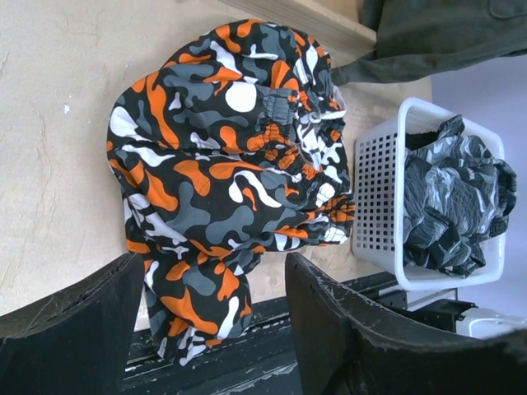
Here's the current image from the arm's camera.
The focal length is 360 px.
Tell me if the tool tip is pointed at the camouflage shorts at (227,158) with no more than 40 mm of miss. (yes/no)
no
how far from the white perforated basket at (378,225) are the gripper tips right now
(in millimeters)
412 mm
How much further along its pointing direction must the tool tip go to reach the level of the camouflage shorts in millimeters?
181 mm
